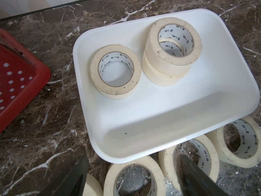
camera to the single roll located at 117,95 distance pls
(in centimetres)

Roughly 23.5 cm.

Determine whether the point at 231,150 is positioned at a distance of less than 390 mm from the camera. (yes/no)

Yes.

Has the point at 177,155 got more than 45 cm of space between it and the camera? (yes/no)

No.

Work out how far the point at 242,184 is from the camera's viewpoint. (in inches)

Roughly 9.9 in.

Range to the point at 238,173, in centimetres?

Roughly 25.5 cm.

